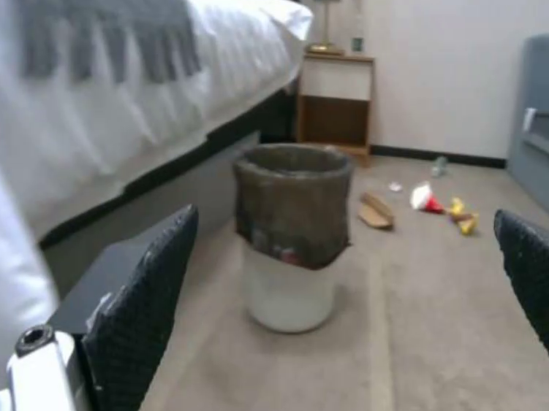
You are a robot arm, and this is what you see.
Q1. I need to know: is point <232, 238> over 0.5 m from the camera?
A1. Yes

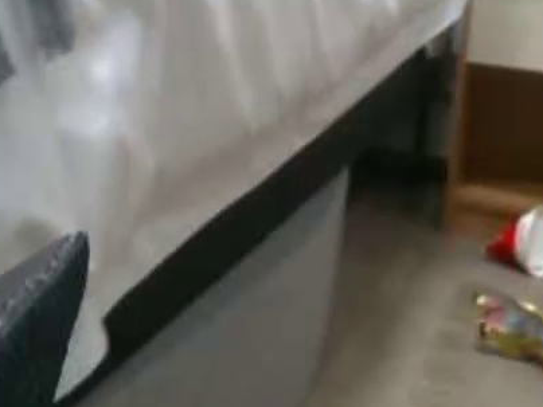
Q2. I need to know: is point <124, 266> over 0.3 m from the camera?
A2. Yes

